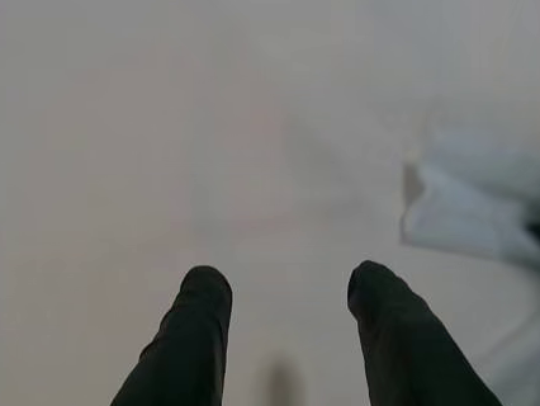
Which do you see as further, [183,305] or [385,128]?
[385,128]

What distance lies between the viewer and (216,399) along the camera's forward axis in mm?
71

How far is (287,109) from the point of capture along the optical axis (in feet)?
0.751

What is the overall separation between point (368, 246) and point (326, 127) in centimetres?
5.4

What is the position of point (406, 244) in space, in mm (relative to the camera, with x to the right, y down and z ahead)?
(54, 16, 208)

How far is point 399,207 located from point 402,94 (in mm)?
55

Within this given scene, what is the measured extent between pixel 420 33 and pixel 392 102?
5.3 cm

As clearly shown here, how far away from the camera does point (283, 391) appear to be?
157mm

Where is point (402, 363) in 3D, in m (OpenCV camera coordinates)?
(0.019, 0.023, 0.074)

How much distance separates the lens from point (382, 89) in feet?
0.773

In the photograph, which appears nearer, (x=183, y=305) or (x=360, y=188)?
(x=183, y=305)

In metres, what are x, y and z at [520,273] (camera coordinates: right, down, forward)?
(0.102, 0.028, 0.212)

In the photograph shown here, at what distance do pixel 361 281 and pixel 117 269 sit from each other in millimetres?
110

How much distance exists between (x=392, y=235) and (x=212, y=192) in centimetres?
7.3

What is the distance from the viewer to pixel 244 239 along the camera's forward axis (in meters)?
0.196

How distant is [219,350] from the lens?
7.9 cm

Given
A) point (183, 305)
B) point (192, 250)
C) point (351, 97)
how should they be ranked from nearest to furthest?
point (183, 305) < point (192, 250) < point (351, 97)

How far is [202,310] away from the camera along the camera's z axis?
0.274 feet

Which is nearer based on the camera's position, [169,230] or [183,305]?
[183,305]

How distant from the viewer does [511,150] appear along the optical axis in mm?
216

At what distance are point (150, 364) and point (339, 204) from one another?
0.474 ft

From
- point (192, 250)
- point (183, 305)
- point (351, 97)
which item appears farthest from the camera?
point (351, 97)

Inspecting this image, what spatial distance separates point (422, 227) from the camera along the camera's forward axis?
0.210 metres
